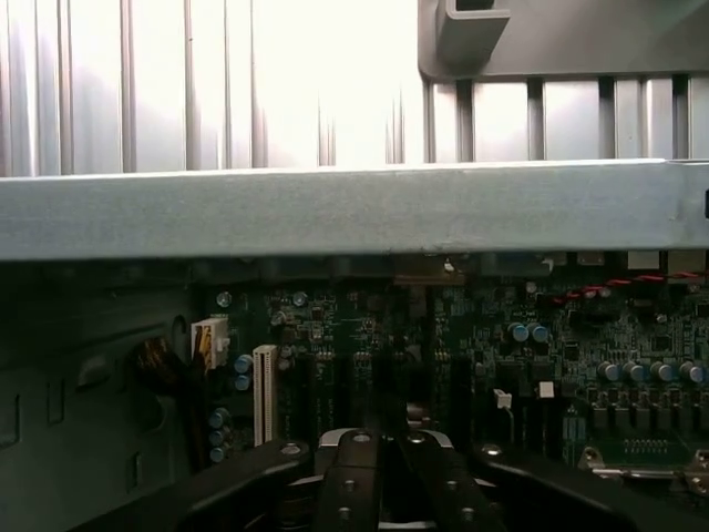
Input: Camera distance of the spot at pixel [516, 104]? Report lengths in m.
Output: ~0.244 metres.
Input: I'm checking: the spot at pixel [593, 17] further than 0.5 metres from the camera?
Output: No.
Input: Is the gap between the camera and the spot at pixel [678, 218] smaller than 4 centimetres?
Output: No.
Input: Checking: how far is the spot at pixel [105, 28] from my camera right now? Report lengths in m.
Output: ~0.255 metres.
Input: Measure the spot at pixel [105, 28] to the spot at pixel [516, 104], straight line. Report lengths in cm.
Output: ~24.4 centimetres.
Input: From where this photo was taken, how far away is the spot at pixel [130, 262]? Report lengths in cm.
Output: ~8.6 centimetres.
